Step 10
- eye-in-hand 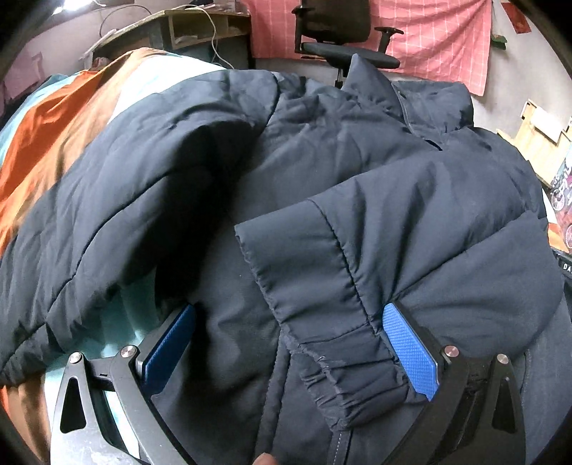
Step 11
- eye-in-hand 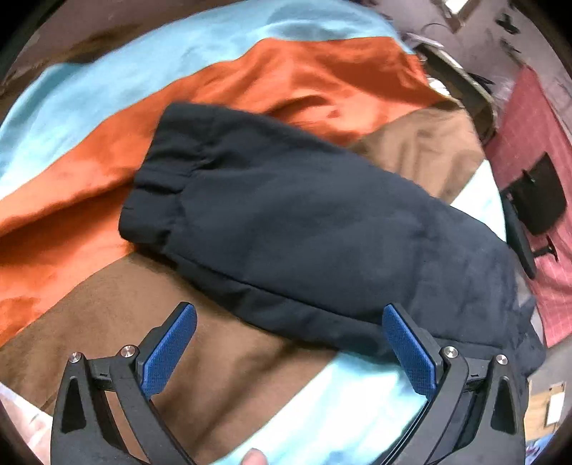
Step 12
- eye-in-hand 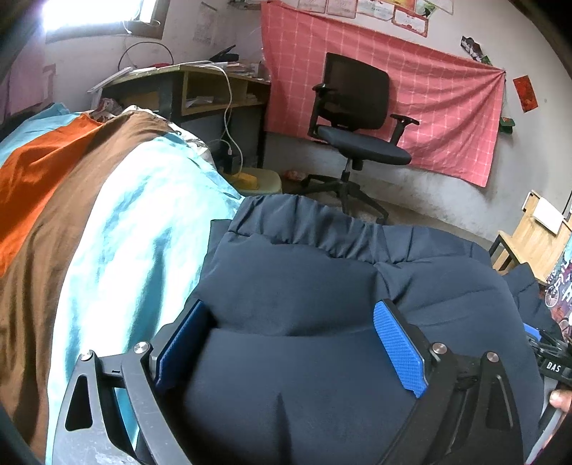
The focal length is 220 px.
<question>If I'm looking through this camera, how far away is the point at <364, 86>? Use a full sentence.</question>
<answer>The camera sees the point at <364, 86> at a depth of 102.7 cm.</answer>
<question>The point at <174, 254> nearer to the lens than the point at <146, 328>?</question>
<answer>no</answer>
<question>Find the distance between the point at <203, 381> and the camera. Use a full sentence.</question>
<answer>The point at <203, 381> has a depth from the camera of 7.5 cm.</answer>
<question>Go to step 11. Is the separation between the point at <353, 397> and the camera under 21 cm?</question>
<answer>yes</answer>
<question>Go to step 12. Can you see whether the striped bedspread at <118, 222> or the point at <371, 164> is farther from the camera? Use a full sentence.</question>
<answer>Of the striped bedspread at <118, 222> and the point at <371, 164>, the one farther from the camera is the point at <371, 164>.</answer>
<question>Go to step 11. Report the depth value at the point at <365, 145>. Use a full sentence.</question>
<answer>As far as I can tell, the point at <365, 145> is 21.3 cm from the camera.</answer>
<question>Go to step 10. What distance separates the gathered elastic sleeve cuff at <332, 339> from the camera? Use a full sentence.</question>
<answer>The image puts the gathered elastic sleeve cuff at <332, 339> at a depth of 9.3 cm.</answer>
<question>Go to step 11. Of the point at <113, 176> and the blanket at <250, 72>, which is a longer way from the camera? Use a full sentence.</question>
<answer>Seen from the camera, of the point at <113, 176> and the blanket at <250, 72> the further one is the blanket at <250, 72>.</answer>
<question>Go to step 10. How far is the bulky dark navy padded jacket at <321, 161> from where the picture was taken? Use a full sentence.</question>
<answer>Looking through the camera, the bulky dark navy padded jacket at <321, 161> is about 13.1 cm away.</answer>
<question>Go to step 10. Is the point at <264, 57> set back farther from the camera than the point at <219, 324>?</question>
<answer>yes</answer>
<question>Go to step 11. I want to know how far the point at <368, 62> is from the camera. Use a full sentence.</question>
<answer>In camera coordinates, the point at <368, 62> has a depth of 21.0 cm.</answer>
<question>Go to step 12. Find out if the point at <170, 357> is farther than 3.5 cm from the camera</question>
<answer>yes</answer>
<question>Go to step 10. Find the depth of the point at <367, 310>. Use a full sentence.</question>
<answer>Seen from the camera, the point at <367, 310> lies at a depth of 9.8 cm.</answer>
